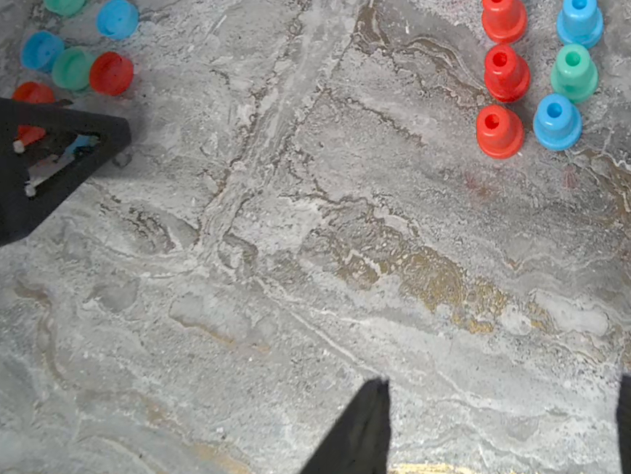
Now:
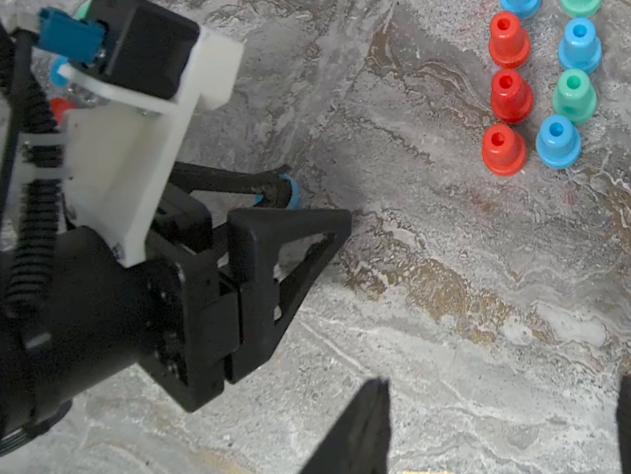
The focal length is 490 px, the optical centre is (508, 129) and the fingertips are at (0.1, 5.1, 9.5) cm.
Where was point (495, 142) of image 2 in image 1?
[489, 124]
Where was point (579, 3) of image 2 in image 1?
out of view
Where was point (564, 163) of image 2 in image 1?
[563, 144]
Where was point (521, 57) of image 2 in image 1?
[517, 31]
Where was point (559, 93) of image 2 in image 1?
[557, 70]
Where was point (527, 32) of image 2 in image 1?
[523, 3]
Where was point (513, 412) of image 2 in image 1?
[512, 404]
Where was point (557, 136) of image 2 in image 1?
[555, 117]
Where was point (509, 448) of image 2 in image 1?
[508, 440]
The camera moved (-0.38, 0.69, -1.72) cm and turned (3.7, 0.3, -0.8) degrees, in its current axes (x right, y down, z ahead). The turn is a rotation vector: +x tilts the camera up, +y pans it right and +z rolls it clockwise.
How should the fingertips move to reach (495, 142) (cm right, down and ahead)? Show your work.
Match in image 1: (489, 124)
Lens distortion: small, but non-square pixels can throw off triangulation
Estimated depth: about 26.7 cm
Right of the camera = (x - centre x) * depth / focal length = (495 - 508) * 26.7 / 490 = -0.7 cm
Down from the camera = (y - centre y) * depth / focal length = (142 - 129) * 26.7 / 490 = 0.7 cm
Offset = (right, down, depth) - fingertips = (-0.7, 0.7, 26.7) - (0.1, 5.1, 9.5) = (-0.8, -4.4, 17.2) cm
Would closing now pinch that exact spot? no
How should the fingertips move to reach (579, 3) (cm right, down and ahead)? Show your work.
Match in image 1: out of view, so can't triangulate
Estimated depth: about 29.9 cm
Right of the camera: about 4.3 cm
Down from the camera: about -7.2 cm
Offset = (right, down, depth) - fingertips = (4.3, -7.2, 29.9) - (0.1, 5.1, 9.5) = (4.2, -12.3, 20.4) cm
Would closing now pinch that exact spot? no
